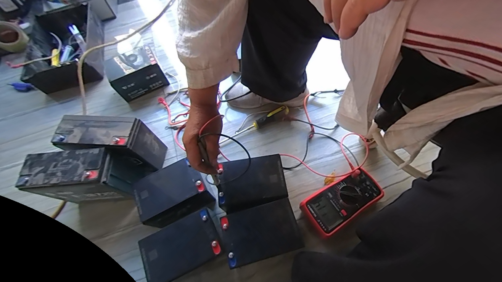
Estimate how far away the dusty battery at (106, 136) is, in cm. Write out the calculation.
Opposite edges: (59, 123), (167, 150)
Physical span ≈ 29.3 cm
Span in the image = √((167 − 59)² + (150 − 123)²) = 111 px
Focal length ≈ 220 px
Distance = focal length × physical span / span in the image = 220 × 29.3 / 111 = 58.1 cm
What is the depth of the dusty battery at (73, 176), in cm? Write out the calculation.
Opposite edges: (15, 183), (148, 173)
Physical span ≈ 31.7 cm
Span in the image = √((148 − 15)² + (183 − 173)²) = 133 px
Distance = focal length × physical span / span in the image = 220 × 31.7 / 133 = 52.4 cm
